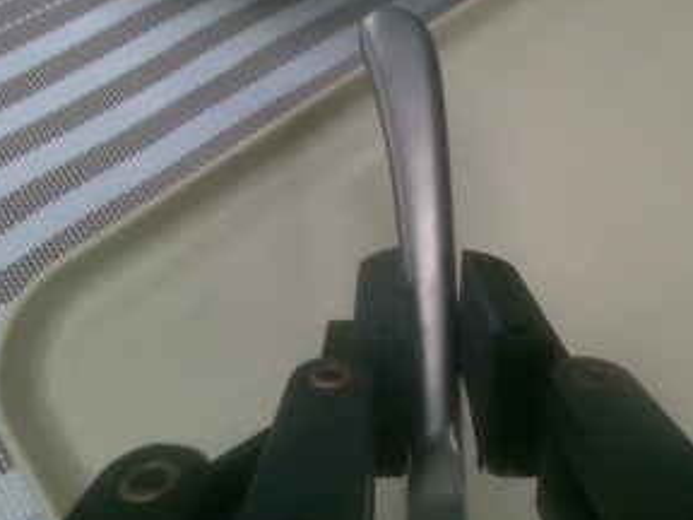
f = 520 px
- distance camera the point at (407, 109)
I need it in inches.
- roughly 3.9 inches
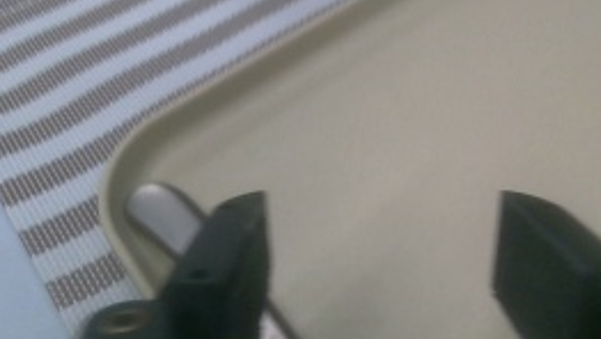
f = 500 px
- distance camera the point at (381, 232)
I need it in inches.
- roughly 6.2 inches
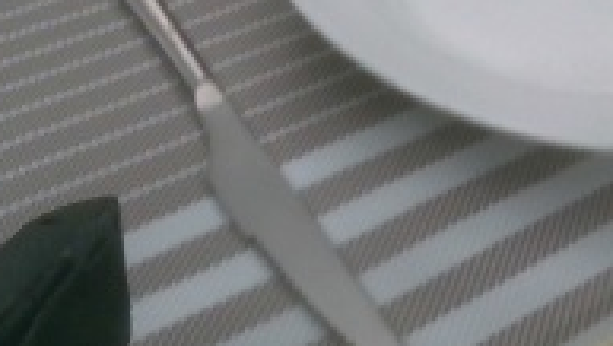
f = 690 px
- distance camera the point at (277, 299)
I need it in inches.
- roughly 7.5 inches
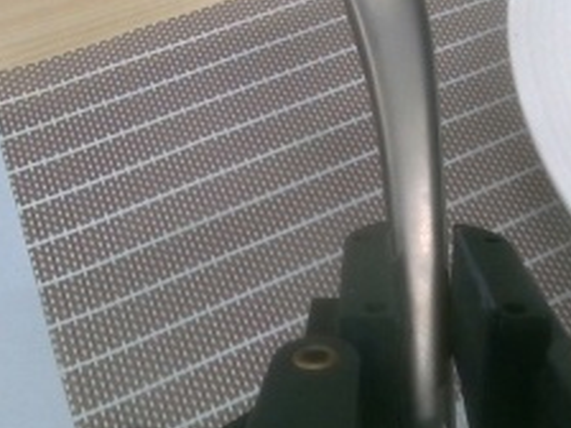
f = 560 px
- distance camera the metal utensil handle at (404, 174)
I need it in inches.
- roughly 3.7 inches
